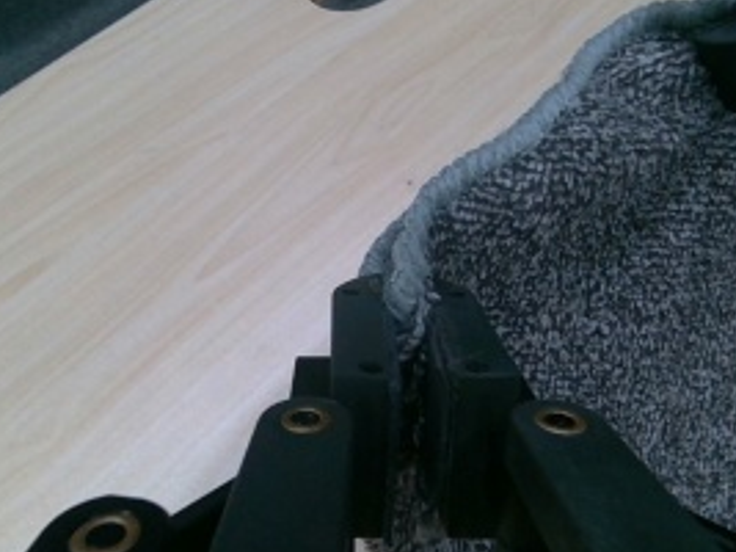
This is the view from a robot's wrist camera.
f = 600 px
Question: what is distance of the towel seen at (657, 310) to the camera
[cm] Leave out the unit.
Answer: 11.5

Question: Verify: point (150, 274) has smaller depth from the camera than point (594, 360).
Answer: no

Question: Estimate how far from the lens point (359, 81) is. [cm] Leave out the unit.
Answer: 27.9

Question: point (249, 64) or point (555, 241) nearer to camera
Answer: point (555, 241)

